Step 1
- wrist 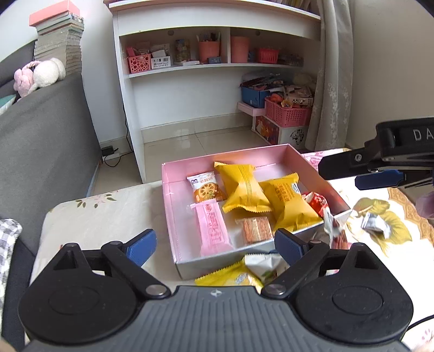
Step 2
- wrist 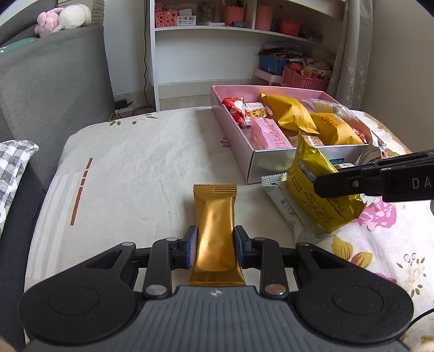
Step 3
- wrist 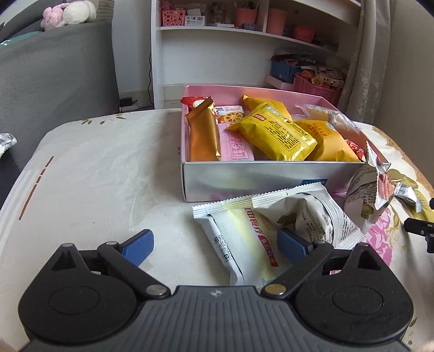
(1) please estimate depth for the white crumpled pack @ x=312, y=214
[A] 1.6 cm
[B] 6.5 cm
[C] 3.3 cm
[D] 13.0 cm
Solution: D
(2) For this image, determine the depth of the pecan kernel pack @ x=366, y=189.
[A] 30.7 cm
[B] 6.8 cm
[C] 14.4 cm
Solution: C
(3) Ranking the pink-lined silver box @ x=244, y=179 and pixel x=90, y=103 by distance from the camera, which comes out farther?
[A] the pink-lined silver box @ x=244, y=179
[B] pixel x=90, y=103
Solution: B
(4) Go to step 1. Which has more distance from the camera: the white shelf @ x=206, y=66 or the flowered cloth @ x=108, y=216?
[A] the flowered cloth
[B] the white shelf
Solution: B
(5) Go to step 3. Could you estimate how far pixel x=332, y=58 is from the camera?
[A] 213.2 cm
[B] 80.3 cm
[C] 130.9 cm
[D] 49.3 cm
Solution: B
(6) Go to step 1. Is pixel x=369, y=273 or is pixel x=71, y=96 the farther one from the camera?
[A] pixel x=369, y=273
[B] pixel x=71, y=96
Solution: B
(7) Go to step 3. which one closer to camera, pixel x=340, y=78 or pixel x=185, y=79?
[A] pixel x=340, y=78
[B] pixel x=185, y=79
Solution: A
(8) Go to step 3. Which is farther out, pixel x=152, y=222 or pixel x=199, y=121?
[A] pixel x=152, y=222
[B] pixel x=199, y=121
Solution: B
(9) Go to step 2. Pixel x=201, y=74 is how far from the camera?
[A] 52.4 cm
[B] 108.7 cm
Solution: B
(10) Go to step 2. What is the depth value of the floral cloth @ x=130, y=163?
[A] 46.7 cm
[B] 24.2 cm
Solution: B
